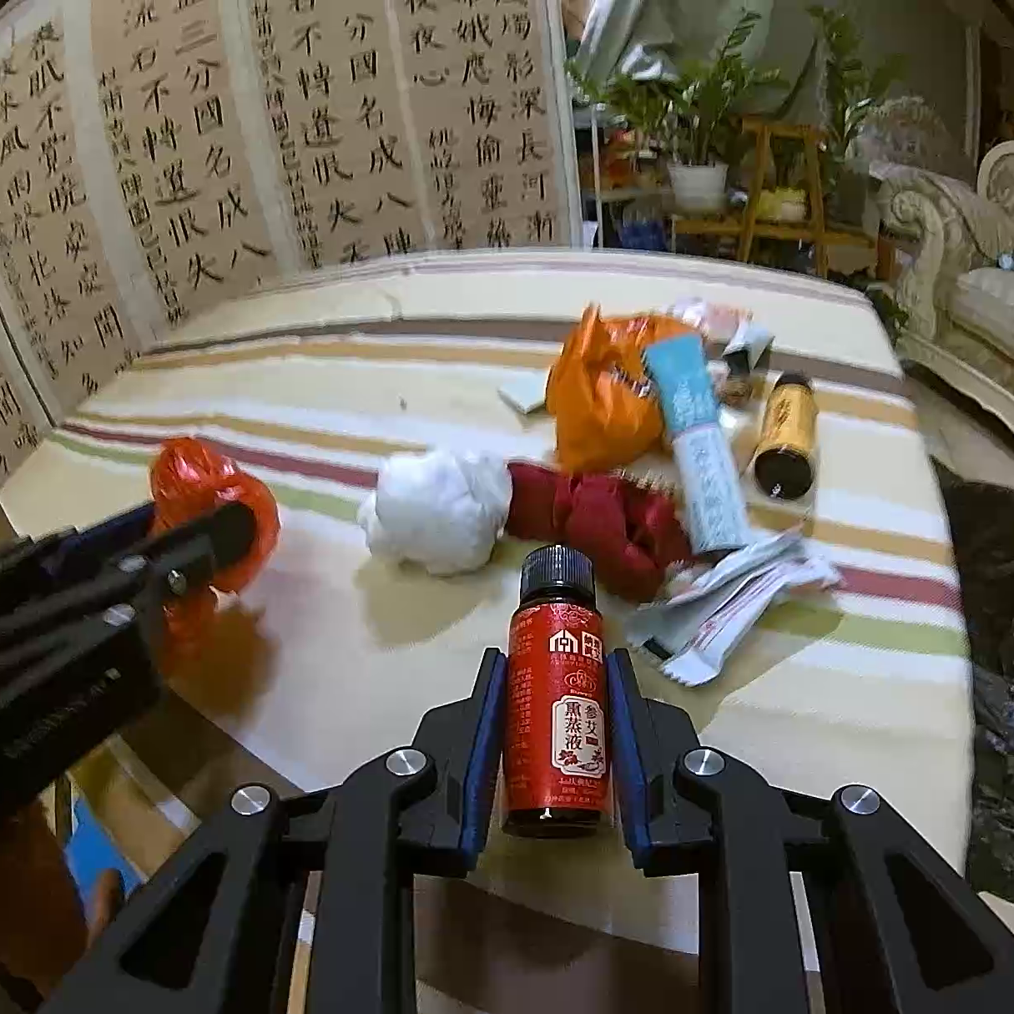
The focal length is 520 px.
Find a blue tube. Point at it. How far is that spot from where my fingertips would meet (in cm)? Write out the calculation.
Where the fingertips would meet: pixel (562, 681), depth ≈ 12.9 cm
Blue tube: pixel (703, 451), depth ≈ 16.7 cm
Ahead = object depth - fingertip depth = 16.7 - 12.9 = 3.8 cm
Right of the fingertips ≈ 4.8 cm
Down from the fingertips ≈ -6.6 cm
Straight-line distance = sqrt(ahead^2 + right^2 + down^2) = sqrt(3.8^2 + 4.8^2 + (-6.6)^2) = 9.0 cm
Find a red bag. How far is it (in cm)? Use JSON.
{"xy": [211, 493], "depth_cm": 12.7}
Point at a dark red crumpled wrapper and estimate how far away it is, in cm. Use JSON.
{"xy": [599, 522], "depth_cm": 14.3}
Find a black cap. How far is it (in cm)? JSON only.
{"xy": [557, 572], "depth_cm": 12.9}
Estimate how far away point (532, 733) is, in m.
0.102
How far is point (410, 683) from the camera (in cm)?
14.4
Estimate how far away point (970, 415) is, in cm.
121.6
